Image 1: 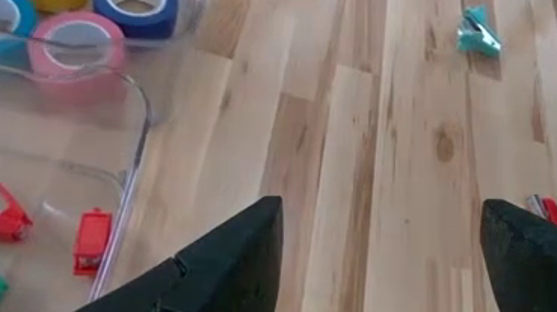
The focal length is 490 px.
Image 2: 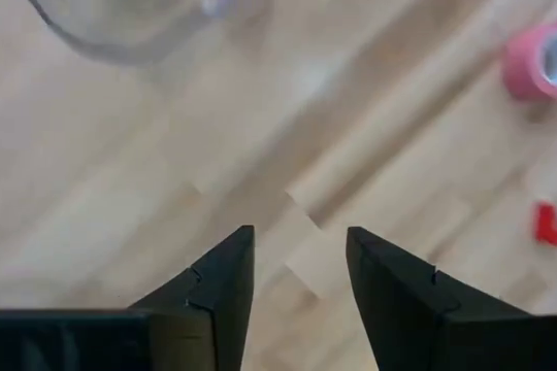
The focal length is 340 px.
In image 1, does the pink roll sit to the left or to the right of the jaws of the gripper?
left
